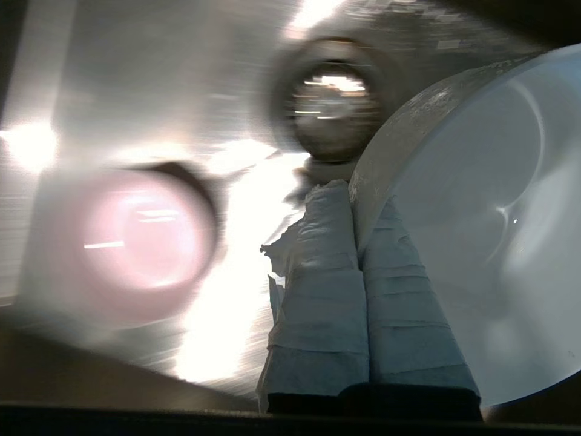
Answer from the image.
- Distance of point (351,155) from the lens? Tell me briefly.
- About 13.3 inches.
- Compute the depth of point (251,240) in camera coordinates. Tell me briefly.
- Looks like 14.0 inches.
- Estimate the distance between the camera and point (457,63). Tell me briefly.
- Around 12.9 inches.
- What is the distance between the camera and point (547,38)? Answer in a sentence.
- I'd estimate 12.5 inches.
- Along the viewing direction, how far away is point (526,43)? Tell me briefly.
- Approximately 12.7 inches.
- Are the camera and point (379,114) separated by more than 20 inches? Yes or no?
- No.
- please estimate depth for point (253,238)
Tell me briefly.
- 14.0 inches from the camera.
